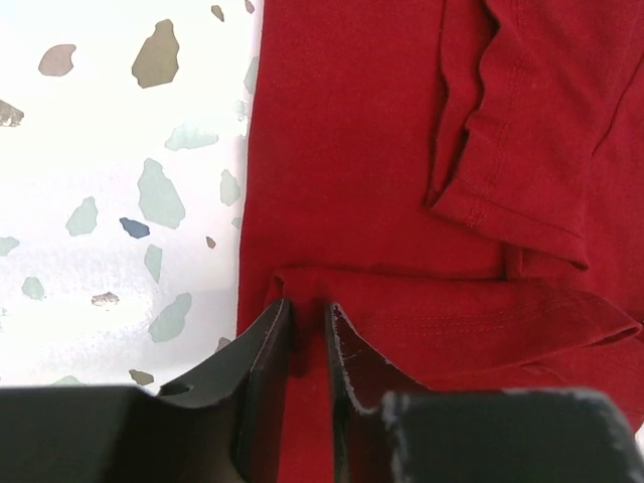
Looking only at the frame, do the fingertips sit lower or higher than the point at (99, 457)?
Higher.
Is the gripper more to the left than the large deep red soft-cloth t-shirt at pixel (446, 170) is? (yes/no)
Yes.
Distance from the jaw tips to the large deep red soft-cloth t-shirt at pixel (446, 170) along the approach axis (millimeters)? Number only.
50
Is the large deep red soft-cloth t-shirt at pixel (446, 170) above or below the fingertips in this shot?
Above.
